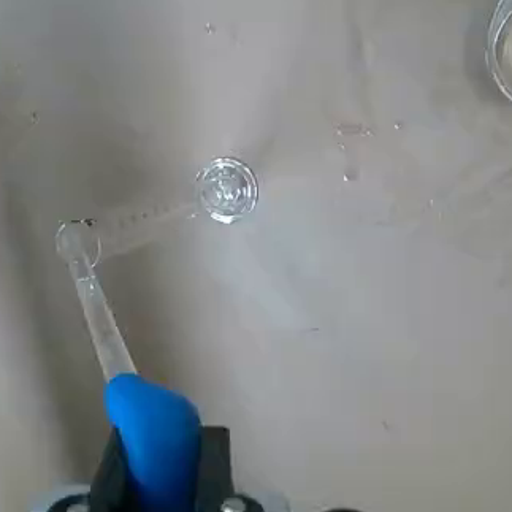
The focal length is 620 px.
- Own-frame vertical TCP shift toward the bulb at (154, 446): Up.
